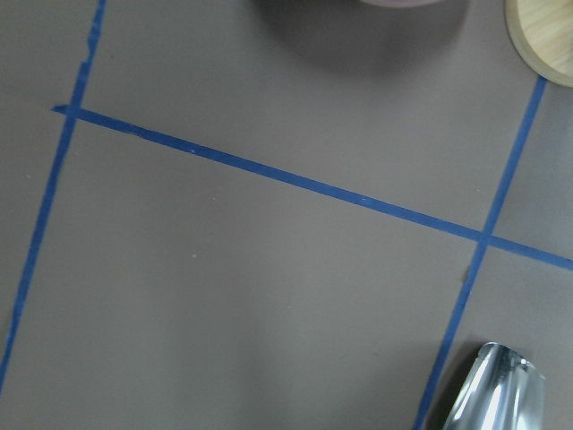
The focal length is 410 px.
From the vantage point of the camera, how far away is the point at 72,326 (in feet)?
1.284

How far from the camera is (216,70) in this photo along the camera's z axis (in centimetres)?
37.4

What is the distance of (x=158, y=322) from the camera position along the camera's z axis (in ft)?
1.291

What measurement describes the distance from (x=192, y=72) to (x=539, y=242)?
364mm

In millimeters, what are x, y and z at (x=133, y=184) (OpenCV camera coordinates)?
(-142, -26, 382)

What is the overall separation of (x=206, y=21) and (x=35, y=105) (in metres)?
0.172

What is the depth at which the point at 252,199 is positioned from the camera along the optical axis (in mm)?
386

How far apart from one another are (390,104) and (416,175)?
0.070 m

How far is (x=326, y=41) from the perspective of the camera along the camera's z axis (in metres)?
0.375

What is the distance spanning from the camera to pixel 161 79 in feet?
1.225

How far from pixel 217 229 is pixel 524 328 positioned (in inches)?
12.33

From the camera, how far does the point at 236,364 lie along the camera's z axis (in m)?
0.399

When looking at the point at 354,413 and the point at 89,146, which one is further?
the point at 354,413

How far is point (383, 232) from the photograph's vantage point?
0.392m

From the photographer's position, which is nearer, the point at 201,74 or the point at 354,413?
the point at 201,74

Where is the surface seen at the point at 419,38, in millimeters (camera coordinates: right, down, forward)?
(120, -160, 377)

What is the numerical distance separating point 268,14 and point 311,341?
30.6 centimetres

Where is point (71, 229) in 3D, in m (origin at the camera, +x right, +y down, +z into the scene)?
(-0.201, 0.015, 0.383)

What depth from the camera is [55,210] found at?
0.381 m

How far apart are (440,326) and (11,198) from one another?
0.421 meters
